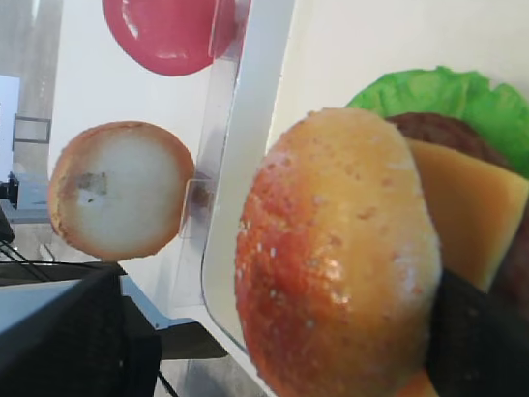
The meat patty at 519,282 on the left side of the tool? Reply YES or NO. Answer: NO
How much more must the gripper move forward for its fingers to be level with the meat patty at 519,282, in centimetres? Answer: 0.6 centimetres
